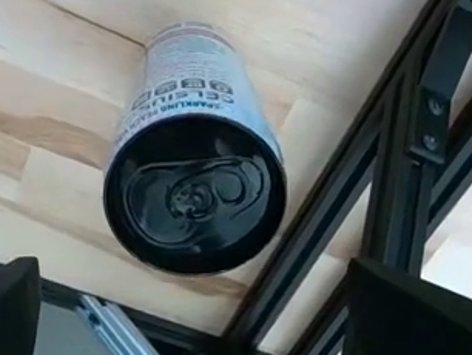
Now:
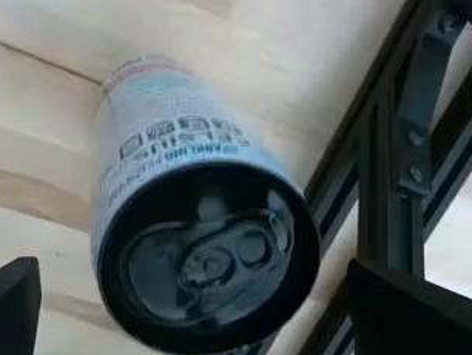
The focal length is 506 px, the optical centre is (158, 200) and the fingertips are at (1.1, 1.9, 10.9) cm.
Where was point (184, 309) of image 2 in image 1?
[173, 233]
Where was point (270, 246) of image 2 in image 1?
[245, 188]
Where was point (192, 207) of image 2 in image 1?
[179, 151]
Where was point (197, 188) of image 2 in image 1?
[183, 136]
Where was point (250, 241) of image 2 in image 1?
[228, 183]
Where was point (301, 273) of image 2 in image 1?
[272, 213]
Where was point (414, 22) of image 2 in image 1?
out of view
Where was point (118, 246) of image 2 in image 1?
[119, 178]
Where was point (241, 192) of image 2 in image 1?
[220, 141]
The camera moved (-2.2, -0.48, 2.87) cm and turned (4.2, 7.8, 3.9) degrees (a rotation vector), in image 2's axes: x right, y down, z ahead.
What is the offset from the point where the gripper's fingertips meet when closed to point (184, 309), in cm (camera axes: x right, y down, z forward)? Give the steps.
Match in image 1: (173, 233)
Lens distortion: small
Without the rotation = (173, 233) rotated by (-4.2, -7.8, -3.9) degrees = (107, 272)
Disparity in x = 107 - 184 = -77 px
Pixels from centre = 107 - 158 = -51 px
Depth = (focal length * move right - pixels from centre * move ahead) / disparity = (506 * (-2.2) - (-51) * 2.87) / (-77) = (-1113.2 - (-146.37)) / (-77) = -966.83 / (-77) = 12.6 cm
Right of the camera = (x - centre x) * depth / focal length = (184 - 158) * 12.6 / 506 = 0.6 cm
Down from the camera = (y - centre y) * depth / focal length = (309 - 200) * 12.6 / 506 = 2.7 cm
Offset = (right, down, depth) - fingertips = (0.6, 2.7, 12.6) - (1.1, 1.9, 10.9) = (-0.5, 0.8, 1.7) cm
Would the fingertips close on that exact spot? maybe
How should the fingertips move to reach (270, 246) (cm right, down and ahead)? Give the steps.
Match in image 1: (245, 188)
Lens distortion: small
Without the rotation = (245, 188) rotated by (-4.2, -7.8, -3.9) degrees = (176, 222)
Disparity in x = 176 - 270 = -94 px
Pixels from centre = 176 - 158 = 18 px
Depth = (focal length * move right - pixels from centre * move ahead) / disparity = (506 * (-2.2) - 18 * 2.87) / (-94) = (-1113.2 - 51.66) / (-94) = -1164.86 / (-94) = 12.4 cm
Right of the camera = (x - centre x) * depth / focal length = (270 - 158) * 12.4 / 506 = 2.7 cm
Down from the camera = (y - centre y) * depth / focal length = (246 - 200) * 12.4 / 506 = 1.1 cm
Offset = (right, down, depth) - fingertips = (2.7, 1.1, 12.4) - (1.1, 1.9, 10.9) = (1.6, -0.8, 1.5) cm
Would the fingertips close on that exact spot? no
